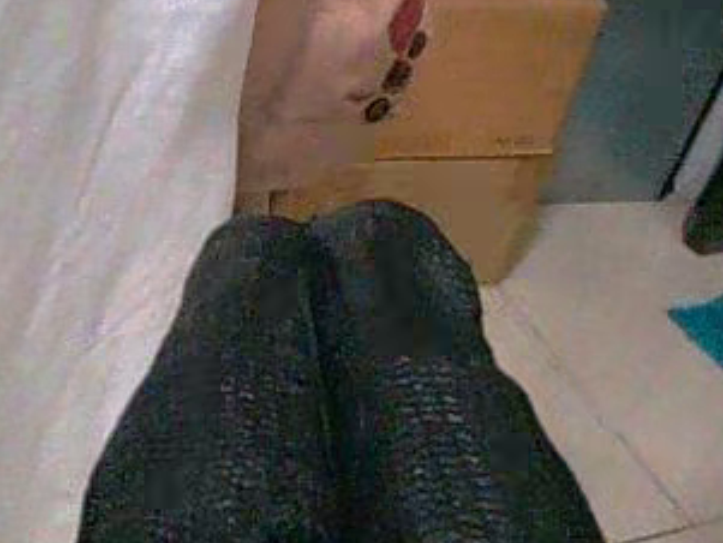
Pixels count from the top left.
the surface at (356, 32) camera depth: 34.4 centimetres.
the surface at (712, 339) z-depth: 141.3 centimetres.
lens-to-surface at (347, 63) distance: 35.2 centimetres.
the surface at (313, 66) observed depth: 34.9 centimetres.
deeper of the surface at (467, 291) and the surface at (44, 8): The surface at (44, 8).
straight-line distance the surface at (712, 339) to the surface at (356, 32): 118.0 centimetres.
